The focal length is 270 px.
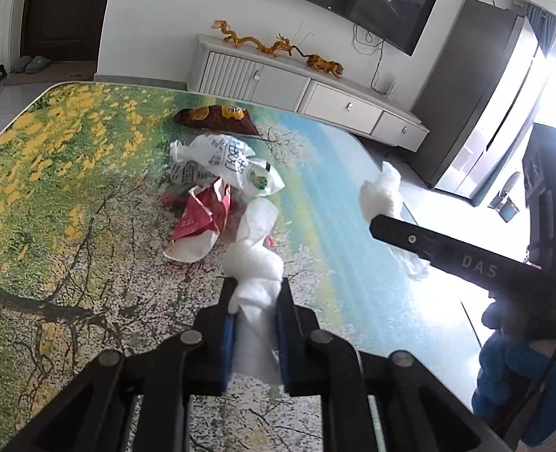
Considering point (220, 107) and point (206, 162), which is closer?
point (206, 162)

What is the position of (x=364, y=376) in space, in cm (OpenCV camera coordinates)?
(2.5, 4.3, 6.6)

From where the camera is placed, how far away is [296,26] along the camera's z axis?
4.333ft

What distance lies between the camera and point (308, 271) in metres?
0.229

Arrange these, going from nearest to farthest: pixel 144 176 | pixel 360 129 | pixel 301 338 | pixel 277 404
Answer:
pixel 301 338 < pixel 277 404 < pixel 144 176 < pixel 360 129

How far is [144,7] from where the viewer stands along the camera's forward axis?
3.236 feet

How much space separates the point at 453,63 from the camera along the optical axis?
1.597m

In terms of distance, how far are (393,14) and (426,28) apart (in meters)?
0.441

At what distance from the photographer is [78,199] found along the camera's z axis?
0.184m

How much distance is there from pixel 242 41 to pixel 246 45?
0.049 meters

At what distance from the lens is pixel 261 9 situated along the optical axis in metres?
1.183

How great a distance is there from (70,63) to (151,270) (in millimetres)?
2352

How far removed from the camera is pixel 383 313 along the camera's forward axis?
0.227 metres

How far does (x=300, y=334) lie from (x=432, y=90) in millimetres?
2533

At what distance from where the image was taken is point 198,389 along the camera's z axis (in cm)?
6.3

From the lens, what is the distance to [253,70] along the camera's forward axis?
4.069 feet

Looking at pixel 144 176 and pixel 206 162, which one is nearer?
pixel 206 162

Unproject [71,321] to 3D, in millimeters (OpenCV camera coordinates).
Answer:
(-126, 62, 123)

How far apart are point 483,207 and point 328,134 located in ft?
9.982

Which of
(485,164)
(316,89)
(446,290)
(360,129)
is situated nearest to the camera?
(446,290)

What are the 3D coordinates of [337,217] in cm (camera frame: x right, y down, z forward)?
(6.8, -1.0, 30.2)

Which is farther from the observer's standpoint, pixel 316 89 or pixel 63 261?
pixel 316 89

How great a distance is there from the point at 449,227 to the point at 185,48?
206.6 centimetres
